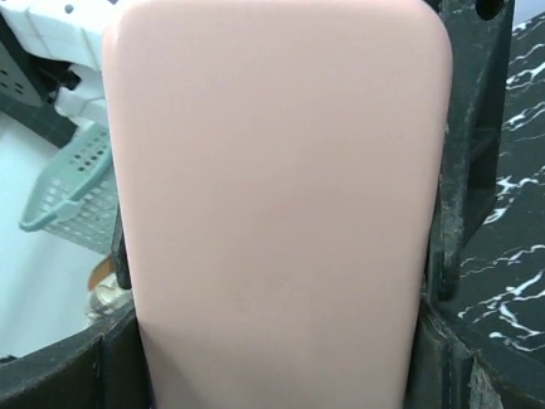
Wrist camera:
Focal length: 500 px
[request] Distance of the spot at column 117, row 408 relative to the spot at column 23, row 273?
a: 4114 mm
b: 2446 mm
[reply] b
[request] Please determine whether the spot at column 528, row 399 is closer to the camera than the spot at column 44, row 173.
a: No
b: Yes
[reply] b
[request] Camera-to-spot at column 147, row 390 range?
a: 183 mm
b: 129 mm
[reply] b
[request] Is distance camera to the spot at column 23, row 273 smaller than 1000 mm?
a: No
b: Yes
[reply] a
[request] Say how much deeper the spot at column 490, row 66 sits than the spot at column 117, row 408.
a: 22 mm
b: 97 mm
c: 10 mm
d: 46 mm
[reply] a
